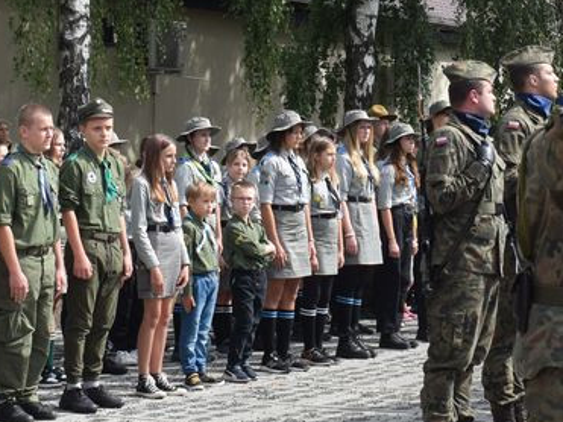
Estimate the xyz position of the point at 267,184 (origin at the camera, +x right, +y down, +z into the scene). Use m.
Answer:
(-0.11, -0.22, 13.47)

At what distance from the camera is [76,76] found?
642 inches

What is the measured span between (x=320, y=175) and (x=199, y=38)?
35.8ft

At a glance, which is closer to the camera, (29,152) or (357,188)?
(29,152)

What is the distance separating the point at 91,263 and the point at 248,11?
347 inches

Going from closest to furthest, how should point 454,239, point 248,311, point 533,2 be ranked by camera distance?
point 454,239 → point 248,311 → point 533,2

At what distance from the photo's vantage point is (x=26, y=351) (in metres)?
10.8

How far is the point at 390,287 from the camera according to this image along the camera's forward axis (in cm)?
1561

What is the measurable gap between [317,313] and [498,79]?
9617mm

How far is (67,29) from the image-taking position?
16298mm

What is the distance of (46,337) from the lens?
11125mm

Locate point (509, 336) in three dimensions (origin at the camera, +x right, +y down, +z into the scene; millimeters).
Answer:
(1330, 733, 9467)

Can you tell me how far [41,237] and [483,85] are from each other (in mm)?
3273

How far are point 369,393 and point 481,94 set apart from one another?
3.65 m

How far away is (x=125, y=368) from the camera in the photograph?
13.3 metres

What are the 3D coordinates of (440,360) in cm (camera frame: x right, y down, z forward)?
(86, 80, 874)

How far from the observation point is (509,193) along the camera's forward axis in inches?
297

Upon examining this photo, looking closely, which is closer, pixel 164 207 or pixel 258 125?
pixel 164 207

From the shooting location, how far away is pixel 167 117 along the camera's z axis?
2444 centimetres

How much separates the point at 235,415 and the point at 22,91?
11.5 metres

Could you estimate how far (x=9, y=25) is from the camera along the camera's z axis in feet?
62.1

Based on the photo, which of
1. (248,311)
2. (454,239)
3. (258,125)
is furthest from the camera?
(258,125)

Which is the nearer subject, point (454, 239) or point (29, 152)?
point (454, 239)
